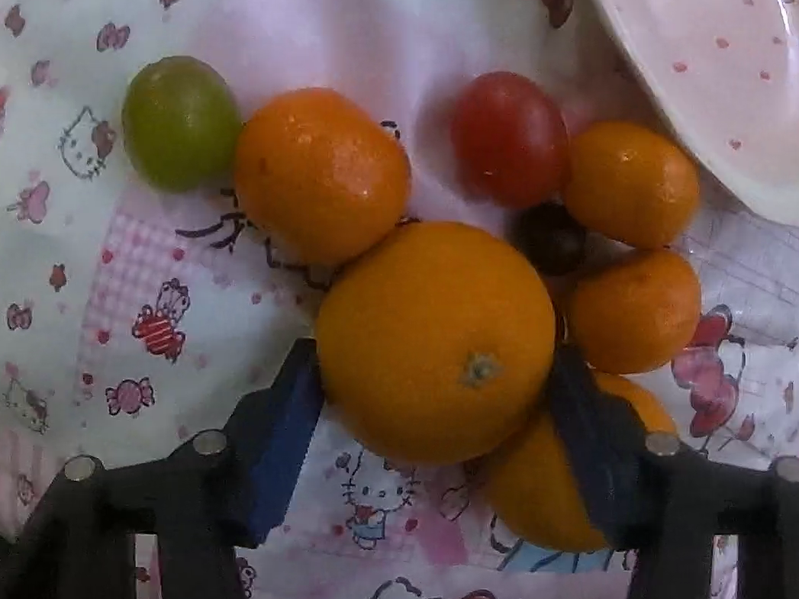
In a top-to-bottom list of what's in the photo, would the small red tomato at (x=508, y=140) be placed ahead of the large orange at (x=436, y=342)?
Answer: Yes.
When passing the large orange at (x=436, y=342) over to the green fruit at (x=180, y=133), does the object travel rightward in the photo?
Answer: No.
If the large orange at (x=436, y=342) and the green fruit at (x=180, y=133) were swept rightward together in the camera's view, which of the large orange at (x=436, y=342) or the green fruit at (x=180, y=133) would be at the back, liable to be bumped from behind?
Answer: The green fruit.
If the dark grape at (x=550, y=239) slid sideways at a constant speed, which way, left or right, would get it out of the photo later?
Answer: Left.
